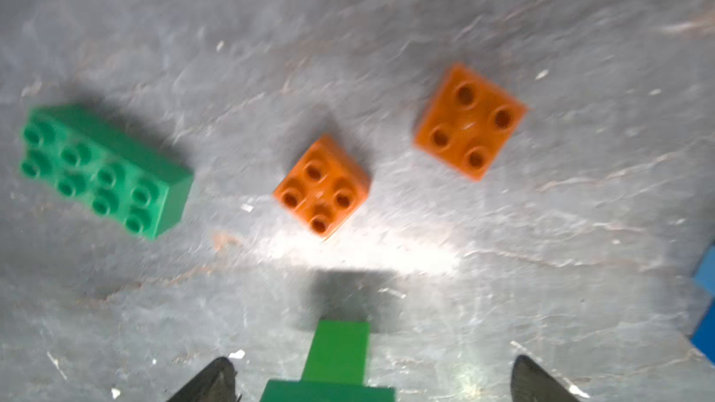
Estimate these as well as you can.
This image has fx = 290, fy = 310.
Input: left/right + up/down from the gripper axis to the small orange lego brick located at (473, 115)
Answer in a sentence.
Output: Aligning the claw with the small orange lego brick located at (473, 115) in the tool frame takes 1.5 in right and 2.6 in up.
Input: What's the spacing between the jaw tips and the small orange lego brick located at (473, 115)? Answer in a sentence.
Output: The small orange lego brick located at (473, 115) lies roughly 3.6 in from the fingertips.
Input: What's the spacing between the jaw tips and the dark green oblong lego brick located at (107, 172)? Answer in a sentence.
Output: The dark green oblong lego brick located at (107, 172) lies roughly 5.6 in from the fingertips.
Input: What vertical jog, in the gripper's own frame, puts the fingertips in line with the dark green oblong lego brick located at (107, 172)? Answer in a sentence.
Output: In the end effector's frame, the vertical correction needed to align with the dark green oblong lego brick located at (107, 172) is 1.6 in up.
